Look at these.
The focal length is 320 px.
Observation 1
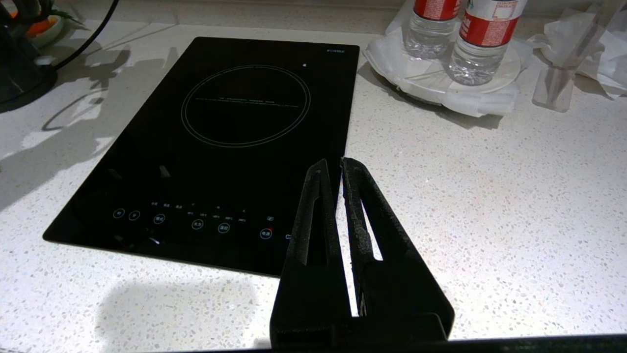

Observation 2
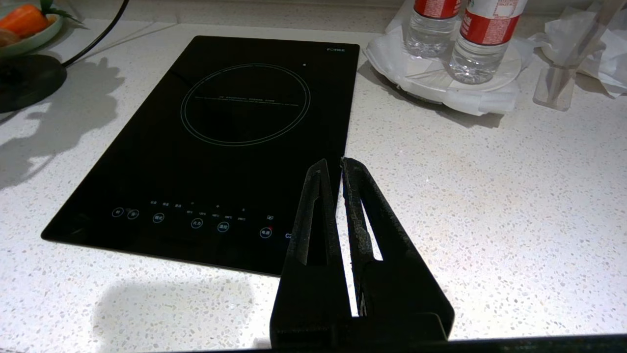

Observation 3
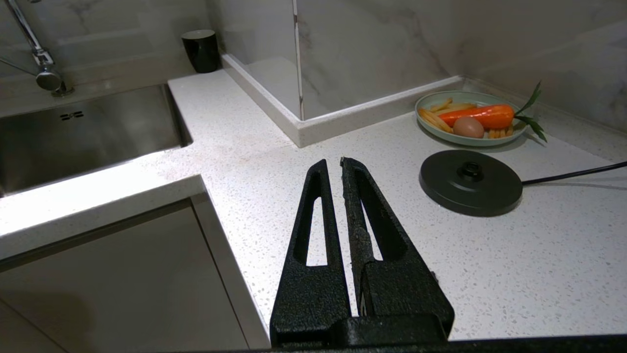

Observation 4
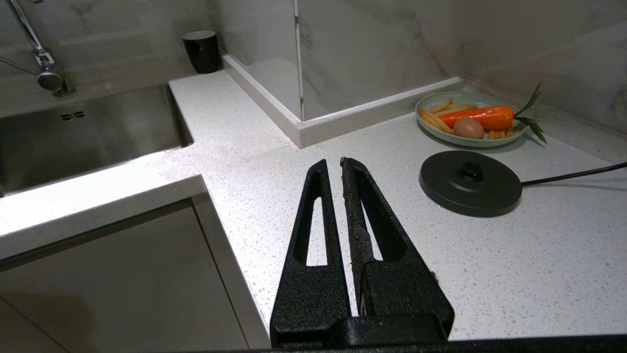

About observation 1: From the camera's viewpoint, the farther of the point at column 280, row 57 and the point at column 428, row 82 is the point at column 280, row 57.
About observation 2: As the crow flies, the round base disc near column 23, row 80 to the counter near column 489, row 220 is 69.1 cm.
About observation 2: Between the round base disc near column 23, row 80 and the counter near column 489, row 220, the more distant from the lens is the round base disc.
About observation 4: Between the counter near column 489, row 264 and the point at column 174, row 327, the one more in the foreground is the counter near column 489, row 264.
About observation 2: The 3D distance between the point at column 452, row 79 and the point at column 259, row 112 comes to 27.1 cm.
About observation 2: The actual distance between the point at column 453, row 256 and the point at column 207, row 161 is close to 29.8 cm.
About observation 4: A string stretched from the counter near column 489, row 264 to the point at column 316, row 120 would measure 34.5 cm.
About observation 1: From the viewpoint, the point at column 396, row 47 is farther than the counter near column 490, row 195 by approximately 11.4 cm.
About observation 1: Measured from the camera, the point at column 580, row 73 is 46.3 cm away.
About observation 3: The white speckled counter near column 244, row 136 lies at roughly 60.0 cm from the camera.
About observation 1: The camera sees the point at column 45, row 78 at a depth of 50.3 cm.
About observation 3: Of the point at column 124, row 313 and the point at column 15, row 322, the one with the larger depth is the point at column 124, row 313.
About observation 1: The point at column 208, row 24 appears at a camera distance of 61.8 cm.
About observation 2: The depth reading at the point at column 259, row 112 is 44.5 cm.
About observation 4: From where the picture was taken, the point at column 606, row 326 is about 29.9 cm away.
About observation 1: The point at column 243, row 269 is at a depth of 30.7 cm.
